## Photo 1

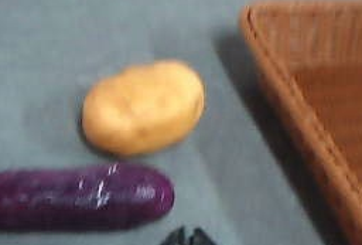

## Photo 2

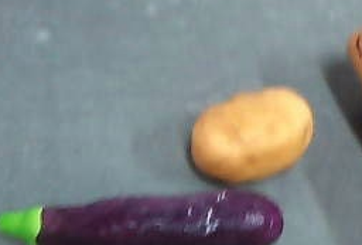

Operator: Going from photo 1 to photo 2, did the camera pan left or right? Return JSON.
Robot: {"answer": "left"}
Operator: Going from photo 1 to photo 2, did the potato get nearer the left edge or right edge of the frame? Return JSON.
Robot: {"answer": "right edge"}
